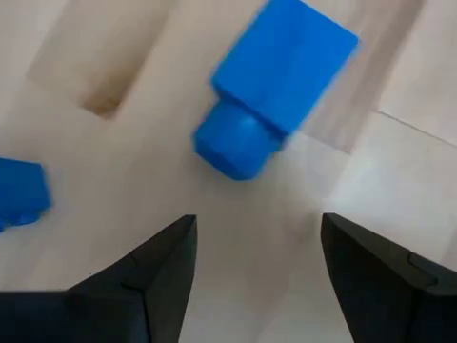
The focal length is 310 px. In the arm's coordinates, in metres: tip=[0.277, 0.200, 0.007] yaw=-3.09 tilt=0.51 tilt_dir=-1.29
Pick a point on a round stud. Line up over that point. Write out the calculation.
Round stud: at (236, 141)
Spot straight below the gripper: (261, 224)
Gap right in the picture ≈ -0.007 m
Gap up in the picture ≈ 0.027 m
Picture right, in the arm's axes = (cos(yaw), sin(yaw)) = (cos(-3.09), sin(-3.09)) = (-0.999, -0.052)
Picture up, in the arm's axes = (-sin(yaw), cos(yaw)) = (0.052, -0.999)
Move = gap right × picture right + gap up × picture up = -0.007 × (-0.999, -0.052) + 0.027 × (0.052, -0.999) = (0.008, -0.027) m
Target = tip + move = (0.277, 0.200) + (0.008, -0.027) = (0.285, 0.173) m
Length of the move = √(0.008² + (-0.027)²) = 0.028 m
Lined up before moving (within 0.02 m)? 0.028 ≥ 0.02, so no
